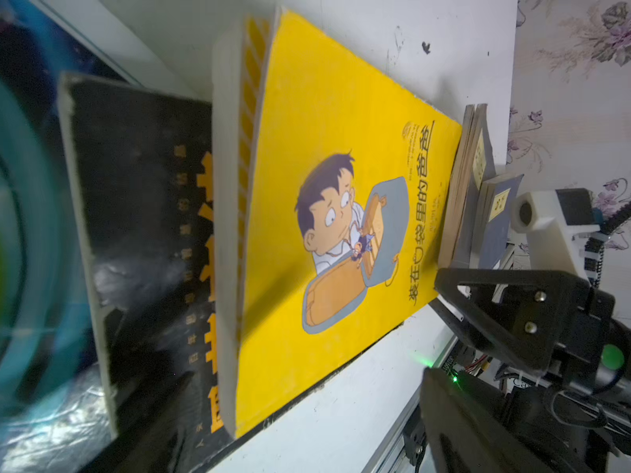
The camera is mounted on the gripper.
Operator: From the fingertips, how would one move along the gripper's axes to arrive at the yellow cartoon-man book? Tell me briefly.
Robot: Shift 0.010 m to the right, 0.067 m up and 0.048 m forward.
